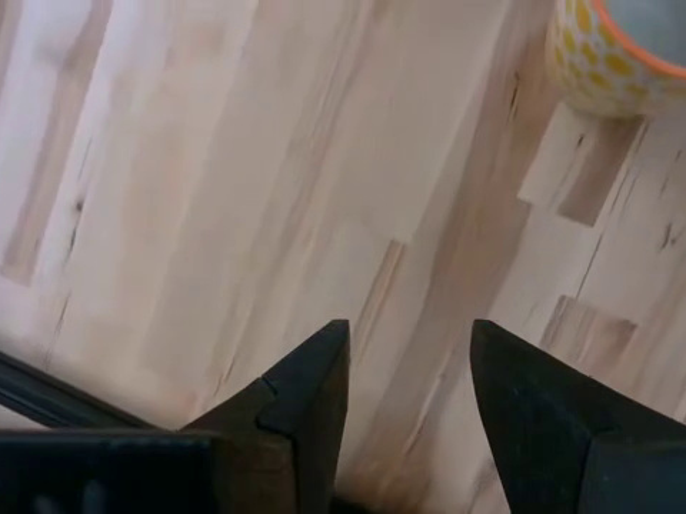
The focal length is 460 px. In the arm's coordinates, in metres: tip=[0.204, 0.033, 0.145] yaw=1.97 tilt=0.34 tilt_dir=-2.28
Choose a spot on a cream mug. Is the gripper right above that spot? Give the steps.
Cream mug: at (639, 52)
Spot straight below the gripper: (437, 281)
Error right in the image ≈ 0.066 m
Error up in the image ≈ 0.083 m
Image right, in the arm's axes = (cos(yaw), sin(yaw)) = (cos(1.97), sin(1.97)) = (-0.389, 0.921)
Image up, in the arm's axes = (-sin(yaw), cos(yaw)) = (-0.921, -0.389)
Move = error right × image right + error up × image up = 0.066 × (-0.389, 0.921) + 0.083 × (-0.921, -0.389) = (-0.102, 0.028) m
Goal = tip + move = (0.204, 0.033) + (-0.102, 0.028) = (0.102, 0.061) m
Distance to move = √((-0.102)² + 0.028²) = 0.106 m
Lined up (within 0.02 m)? 0.106 ≥ 0.02, so no
